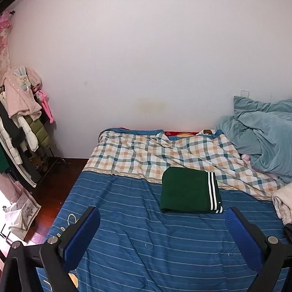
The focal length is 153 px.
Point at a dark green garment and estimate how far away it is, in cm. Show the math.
Position in the image: (189, 190)
Endpoints: (161, 189), (219, 192)
Size in the image = √((219 − 161)² + (192 − 189)²) = 58 px
Actual size ≈ 30.8 cm
Distance from the camera = focal length × actual size ÷ size in the image = 153 × 30.8 ÷ 58 = 81.2 cm
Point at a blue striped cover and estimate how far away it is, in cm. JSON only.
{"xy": [161, 255], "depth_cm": 58.2}
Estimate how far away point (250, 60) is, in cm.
83.8
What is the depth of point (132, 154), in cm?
110.3
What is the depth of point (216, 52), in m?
0.861
